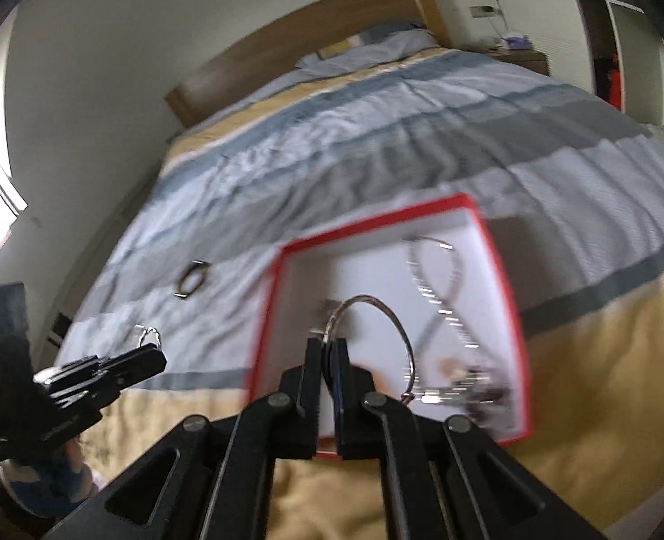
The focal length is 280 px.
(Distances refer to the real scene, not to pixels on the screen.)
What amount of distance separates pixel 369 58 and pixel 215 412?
1.47 meters

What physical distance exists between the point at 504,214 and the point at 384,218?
0.412 feet

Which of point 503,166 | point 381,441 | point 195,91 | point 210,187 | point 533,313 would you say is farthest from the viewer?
point 195,91

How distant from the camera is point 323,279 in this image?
0.952 feet

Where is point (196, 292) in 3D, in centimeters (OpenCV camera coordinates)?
(-20.7, 3.5, 38.4)

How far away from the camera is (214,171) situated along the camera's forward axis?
32.19 inches

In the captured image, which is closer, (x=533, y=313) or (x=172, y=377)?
(x=533, y=313)

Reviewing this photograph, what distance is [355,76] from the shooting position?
3.271ft

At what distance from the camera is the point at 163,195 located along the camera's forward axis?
1.03 metres

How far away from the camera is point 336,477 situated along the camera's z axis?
0.16 metres

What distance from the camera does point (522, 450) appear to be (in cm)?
11.6

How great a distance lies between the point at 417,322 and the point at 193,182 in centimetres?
94.6

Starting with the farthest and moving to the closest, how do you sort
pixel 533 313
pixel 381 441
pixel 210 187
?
1. pixel 210 187
2. pixel 533 313
3. pixel 381 441

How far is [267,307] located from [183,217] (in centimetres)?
55.3

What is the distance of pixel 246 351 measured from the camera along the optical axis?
0.27 meters

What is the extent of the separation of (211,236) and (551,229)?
1.721 feet

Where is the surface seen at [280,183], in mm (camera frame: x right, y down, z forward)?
(-99, -167, 504)

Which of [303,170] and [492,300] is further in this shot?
[303,170]

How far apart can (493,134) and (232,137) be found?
112.9 cm

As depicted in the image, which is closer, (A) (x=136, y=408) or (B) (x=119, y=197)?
(A) (x=136, y=408)

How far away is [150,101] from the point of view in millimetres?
1408

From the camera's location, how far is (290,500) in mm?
157

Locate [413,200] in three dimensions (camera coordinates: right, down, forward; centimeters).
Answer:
(9.4, -8.0, 29.9)
